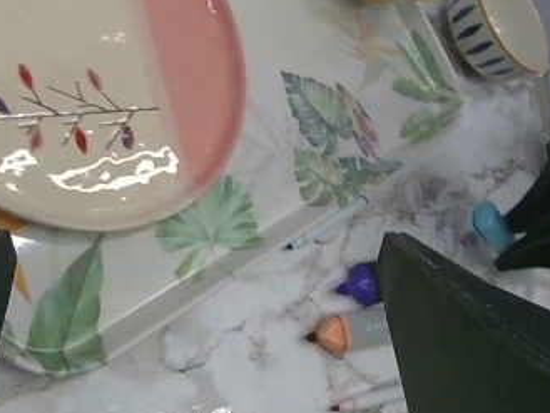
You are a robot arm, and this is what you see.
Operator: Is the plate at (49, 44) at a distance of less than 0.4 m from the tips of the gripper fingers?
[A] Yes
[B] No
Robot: [A] Yes
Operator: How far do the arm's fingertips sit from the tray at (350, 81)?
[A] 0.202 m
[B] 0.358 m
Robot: [B] 0.358 m
